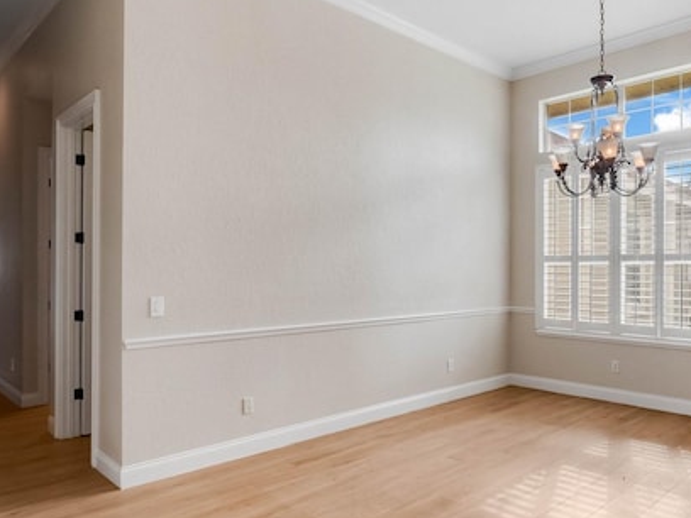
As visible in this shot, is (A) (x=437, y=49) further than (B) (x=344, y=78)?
Yes

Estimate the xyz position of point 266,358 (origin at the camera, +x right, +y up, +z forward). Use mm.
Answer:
(-536, -700, 3990)

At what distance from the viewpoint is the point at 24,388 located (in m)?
5.50

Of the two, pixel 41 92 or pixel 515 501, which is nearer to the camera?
pixel 515 501

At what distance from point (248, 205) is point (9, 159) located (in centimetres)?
328

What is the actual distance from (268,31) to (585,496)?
12.1ft

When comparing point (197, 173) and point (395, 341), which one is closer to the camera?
point (197, 173)

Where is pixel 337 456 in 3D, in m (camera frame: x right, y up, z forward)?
(-0.04, -1.36, 3.82)

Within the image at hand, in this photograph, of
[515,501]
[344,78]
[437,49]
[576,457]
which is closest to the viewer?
[515,501]

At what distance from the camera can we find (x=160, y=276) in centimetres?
354

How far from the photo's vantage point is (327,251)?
14.2 ft

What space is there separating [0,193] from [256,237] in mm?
3646

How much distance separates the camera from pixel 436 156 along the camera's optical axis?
17.2ft

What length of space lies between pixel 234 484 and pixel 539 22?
445 centimetres

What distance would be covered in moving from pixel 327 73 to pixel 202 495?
308 centimetres

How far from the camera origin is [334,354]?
4373 millimetres

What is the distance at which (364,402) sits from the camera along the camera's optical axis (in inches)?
180

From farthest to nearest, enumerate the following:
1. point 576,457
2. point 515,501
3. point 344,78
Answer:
point 344,78
point 576,457
point 515,501

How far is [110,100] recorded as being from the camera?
359 centimetres

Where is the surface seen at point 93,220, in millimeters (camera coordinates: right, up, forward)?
(-1604, 248, 3805)

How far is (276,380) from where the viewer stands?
4033 millimetres

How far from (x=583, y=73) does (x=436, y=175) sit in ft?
6.21

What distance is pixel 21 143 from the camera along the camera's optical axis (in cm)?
551
